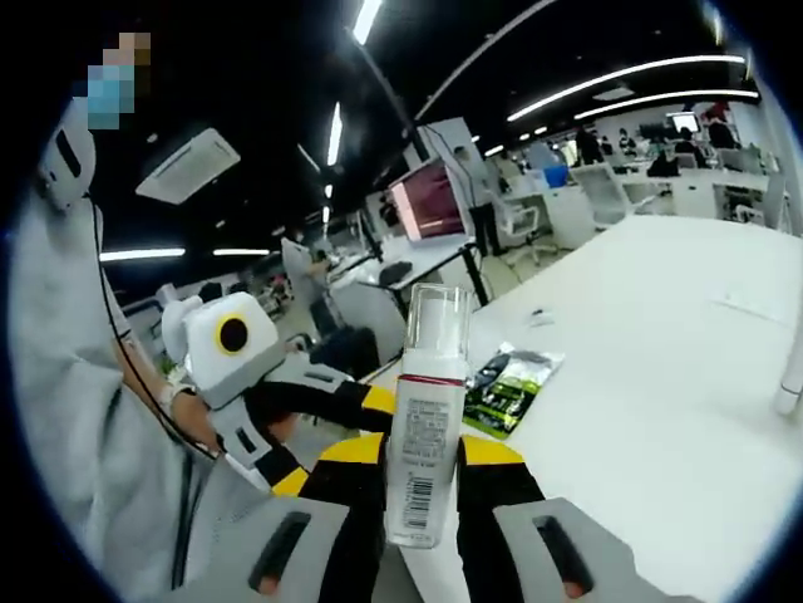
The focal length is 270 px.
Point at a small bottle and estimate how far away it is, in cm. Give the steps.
Position in the image: (430, 388)
Opposite edges: (395, 411), (461, 421)
Apparent span = sqrt((461 - 395)**2 + (421 - 411)**2) = 67 px
True span ~ 2.6 cm
Depth = focal length * true span / apparent span = 270 * 2.6 / 67 = 10.5 cm
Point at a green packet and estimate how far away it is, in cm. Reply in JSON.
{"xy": [506, 386], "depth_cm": 34.0}
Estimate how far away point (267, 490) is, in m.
0.10
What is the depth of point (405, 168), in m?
4.89
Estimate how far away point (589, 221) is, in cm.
199.1
